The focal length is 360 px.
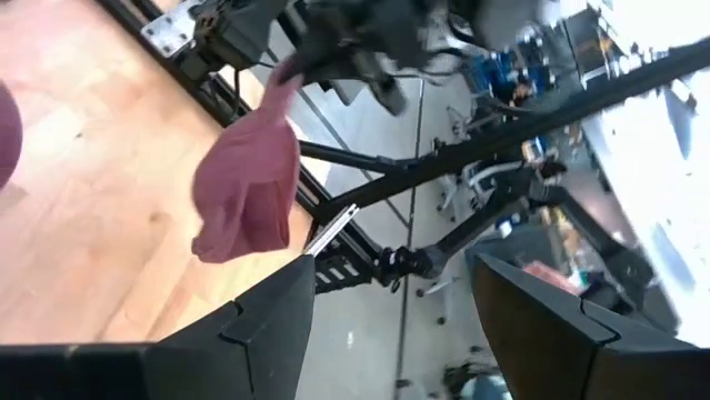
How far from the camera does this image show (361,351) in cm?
214.4

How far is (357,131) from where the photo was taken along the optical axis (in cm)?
302.0

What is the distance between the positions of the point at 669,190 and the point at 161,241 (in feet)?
18.294

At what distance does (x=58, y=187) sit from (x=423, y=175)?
0.516m

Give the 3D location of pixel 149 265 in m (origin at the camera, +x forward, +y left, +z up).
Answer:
(0.455, 0.261, -0.083)

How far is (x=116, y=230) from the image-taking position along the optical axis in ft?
1.432

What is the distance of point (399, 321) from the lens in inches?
102.84

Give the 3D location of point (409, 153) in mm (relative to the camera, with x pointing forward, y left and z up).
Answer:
(3854, -583, 492)

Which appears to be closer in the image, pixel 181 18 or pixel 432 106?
pixel 181 18

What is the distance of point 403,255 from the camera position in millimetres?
861

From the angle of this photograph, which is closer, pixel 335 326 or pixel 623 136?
pixel 335 326

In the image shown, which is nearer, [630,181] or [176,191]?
[176,191]

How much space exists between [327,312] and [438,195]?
8.463 ft

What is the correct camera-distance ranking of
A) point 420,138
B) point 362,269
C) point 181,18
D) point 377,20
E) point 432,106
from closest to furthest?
point 377,20 < point 181,18 < point 362,269 < point 420,138 < point 432,106

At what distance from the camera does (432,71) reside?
0.305 m

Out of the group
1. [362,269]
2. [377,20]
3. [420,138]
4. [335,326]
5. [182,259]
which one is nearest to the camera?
[377,20]

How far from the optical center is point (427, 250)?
2.727ft

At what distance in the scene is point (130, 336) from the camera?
0.410 m

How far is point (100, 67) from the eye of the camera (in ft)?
1.605

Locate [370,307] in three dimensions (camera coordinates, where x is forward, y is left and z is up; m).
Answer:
(2.374, -0.104, -0.711)

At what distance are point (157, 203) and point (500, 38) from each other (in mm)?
459

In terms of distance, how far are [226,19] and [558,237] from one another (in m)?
3.373

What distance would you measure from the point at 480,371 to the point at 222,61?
2.942m
